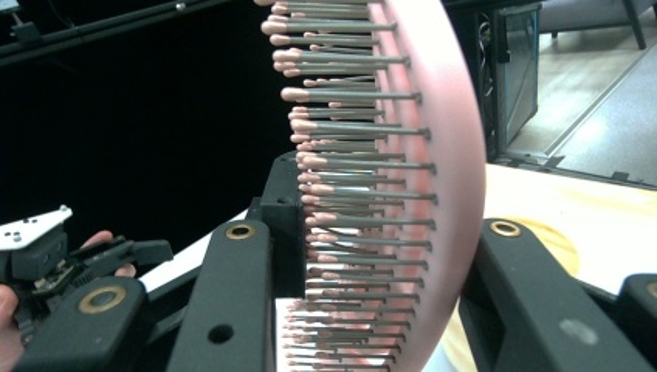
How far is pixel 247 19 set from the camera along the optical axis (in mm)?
1118

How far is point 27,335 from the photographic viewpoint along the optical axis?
286 millimetres

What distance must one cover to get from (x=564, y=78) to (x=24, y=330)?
299.7 cm

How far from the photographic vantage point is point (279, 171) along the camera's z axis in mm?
100

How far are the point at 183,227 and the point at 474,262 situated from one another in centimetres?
126.1

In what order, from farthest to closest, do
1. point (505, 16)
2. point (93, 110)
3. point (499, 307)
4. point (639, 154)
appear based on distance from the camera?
point (639, 154) → point (505, 16) → point (93, 110) → point (499, 307)

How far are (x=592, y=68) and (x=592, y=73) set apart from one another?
0.102 metres

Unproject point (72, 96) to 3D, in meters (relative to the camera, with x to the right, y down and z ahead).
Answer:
(-0.712, -0.247, 0.929)

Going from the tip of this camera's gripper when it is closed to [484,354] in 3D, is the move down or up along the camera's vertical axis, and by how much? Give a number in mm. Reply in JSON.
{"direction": "down", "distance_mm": 29}

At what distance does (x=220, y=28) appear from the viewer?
107.9 cm

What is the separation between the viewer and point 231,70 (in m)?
1.141

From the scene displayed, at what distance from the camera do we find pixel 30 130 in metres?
0.904

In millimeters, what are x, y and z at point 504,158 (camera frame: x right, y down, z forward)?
(907, -138, 1727)

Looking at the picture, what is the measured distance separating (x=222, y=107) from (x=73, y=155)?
1.503 ft

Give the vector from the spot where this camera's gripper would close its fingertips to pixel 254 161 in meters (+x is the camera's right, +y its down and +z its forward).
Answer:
(-0.286, -0.096, 1.164)

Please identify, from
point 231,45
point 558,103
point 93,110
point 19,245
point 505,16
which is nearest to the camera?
point 19,245

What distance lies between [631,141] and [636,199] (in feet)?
5.268

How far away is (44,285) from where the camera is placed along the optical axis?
29.8cm

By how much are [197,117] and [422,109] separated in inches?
46.17

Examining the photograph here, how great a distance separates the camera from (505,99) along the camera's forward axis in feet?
5.043

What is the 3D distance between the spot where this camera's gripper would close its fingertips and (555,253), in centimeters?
19.0

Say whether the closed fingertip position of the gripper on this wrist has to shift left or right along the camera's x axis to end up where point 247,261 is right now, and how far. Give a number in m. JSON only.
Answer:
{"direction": "left", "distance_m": 0.025}

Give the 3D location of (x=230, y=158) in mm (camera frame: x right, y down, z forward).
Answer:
(-355, -97, 1222)

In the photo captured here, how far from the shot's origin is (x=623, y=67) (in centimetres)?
226.8

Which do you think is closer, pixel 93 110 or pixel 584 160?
pixel 93 110

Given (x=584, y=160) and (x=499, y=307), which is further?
(x=584, y=160)

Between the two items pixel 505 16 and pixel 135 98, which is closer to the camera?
pixel 135 98
